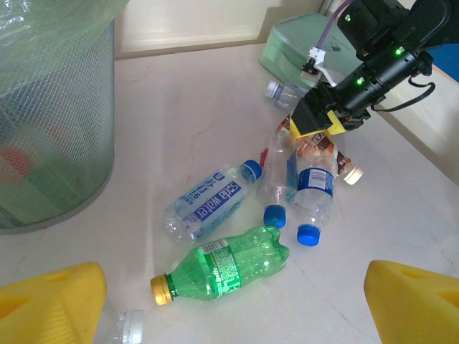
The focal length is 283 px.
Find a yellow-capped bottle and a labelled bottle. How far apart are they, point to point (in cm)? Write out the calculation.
Yellow-capped bottle: at (230, 264), depth ≈ 30.7 cm
Labelled bottle: at (208, 204), depth ≈ 34.7 cm
Difference across the image ≈ 6.7 cm
Depth difference = 34.7 - 30.7 = 4.0 cm
Total distance = sqrt(difference across the image^2 + depth difference^2) = sqrt(6.7^2 + 4.0^2) = 7.8 cm
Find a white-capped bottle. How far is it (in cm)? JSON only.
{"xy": [122, 326], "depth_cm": 26.2}
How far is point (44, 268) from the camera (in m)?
0.312
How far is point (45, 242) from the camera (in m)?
0.329
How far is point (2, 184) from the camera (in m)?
0.250
